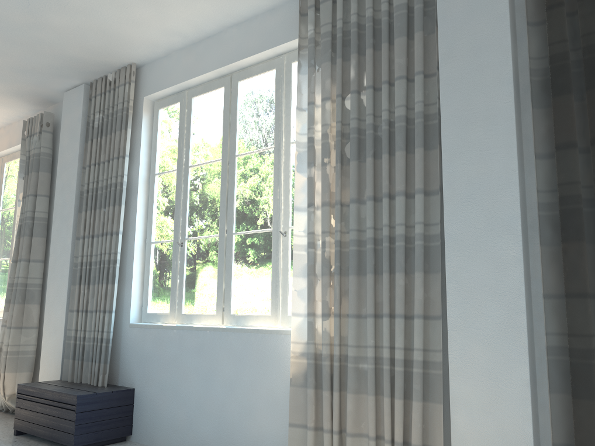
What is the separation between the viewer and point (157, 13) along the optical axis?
12.8 ft

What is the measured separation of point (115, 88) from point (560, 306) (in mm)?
4145

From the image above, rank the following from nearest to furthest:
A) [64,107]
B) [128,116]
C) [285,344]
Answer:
[285,344] → [128,116] → [64,107]

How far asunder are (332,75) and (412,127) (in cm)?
70

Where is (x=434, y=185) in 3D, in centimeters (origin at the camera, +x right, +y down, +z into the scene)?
(74, -20, 282)

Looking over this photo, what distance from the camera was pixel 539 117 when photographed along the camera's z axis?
8.37 ft

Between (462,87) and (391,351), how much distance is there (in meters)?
1.44

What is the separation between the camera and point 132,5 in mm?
3811

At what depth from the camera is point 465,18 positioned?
109 inches

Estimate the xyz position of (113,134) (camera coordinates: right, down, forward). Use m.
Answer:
(-1.67, -0.80, 4.70)

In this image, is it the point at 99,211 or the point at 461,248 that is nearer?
the point at 461,248

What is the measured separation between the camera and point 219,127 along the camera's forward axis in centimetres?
415

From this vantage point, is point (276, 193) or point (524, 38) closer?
point (524, 38)

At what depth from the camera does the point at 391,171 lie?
297 cm

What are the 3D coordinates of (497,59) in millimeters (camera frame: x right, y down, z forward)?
(1007, -822, 2626)

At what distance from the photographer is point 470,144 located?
2.65 metres

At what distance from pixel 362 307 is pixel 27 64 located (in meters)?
3.87

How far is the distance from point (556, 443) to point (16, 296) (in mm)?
4780

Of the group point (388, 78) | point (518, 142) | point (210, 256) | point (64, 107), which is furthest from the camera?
point (64, 107)

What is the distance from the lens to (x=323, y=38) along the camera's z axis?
338 centimetres

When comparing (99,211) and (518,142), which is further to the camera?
(99,211)

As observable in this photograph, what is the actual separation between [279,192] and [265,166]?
26 centimetres

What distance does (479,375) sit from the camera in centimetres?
245
